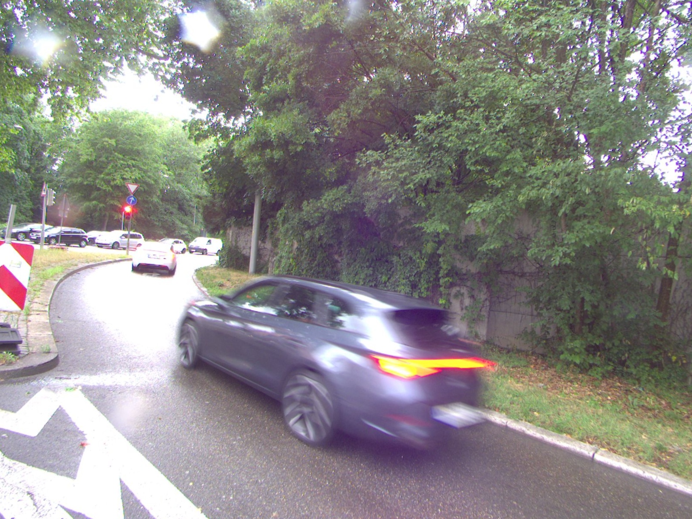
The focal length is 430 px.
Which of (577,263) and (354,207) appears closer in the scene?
(577,263)

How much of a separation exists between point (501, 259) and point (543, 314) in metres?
1.42

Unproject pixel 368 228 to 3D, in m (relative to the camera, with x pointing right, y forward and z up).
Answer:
(0.58, 10.80, 0.75)

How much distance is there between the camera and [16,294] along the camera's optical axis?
16.6ft

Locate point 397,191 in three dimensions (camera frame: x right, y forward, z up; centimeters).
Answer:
(87, 709, 108)

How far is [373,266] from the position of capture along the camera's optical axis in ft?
33.0

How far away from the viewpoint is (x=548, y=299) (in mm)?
7244

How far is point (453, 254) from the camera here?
28.2ft

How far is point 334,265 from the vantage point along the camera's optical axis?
1342 cm

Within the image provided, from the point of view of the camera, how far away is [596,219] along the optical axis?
5.65 meters

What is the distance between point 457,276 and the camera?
9214mm

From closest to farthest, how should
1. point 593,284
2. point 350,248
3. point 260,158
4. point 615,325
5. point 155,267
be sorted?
point 593,284 < point 615,325 < point 260,158 < point 350,248 < point 155,267

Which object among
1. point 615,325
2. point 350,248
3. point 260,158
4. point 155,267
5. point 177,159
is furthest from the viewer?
point 177,159

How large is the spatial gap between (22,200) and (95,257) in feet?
135

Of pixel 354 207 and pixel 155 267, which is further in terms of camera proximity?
pixel 155 267

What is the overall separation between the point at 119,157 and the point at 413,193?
189ft

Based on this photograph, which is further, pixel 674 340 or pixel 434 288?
pixel 434 288

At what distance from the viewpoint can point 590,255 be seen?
7217 mm

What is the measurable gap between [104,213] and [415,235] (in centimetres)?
5594

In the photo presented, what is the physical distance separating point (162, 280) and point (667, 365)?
17505mm

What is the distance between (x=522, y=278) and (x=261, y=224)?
17794 millimetres

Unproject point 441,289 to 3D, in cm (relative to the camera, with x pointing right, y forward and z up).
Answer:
(179, 785, -54)

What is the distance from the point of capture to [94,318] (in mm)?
8330
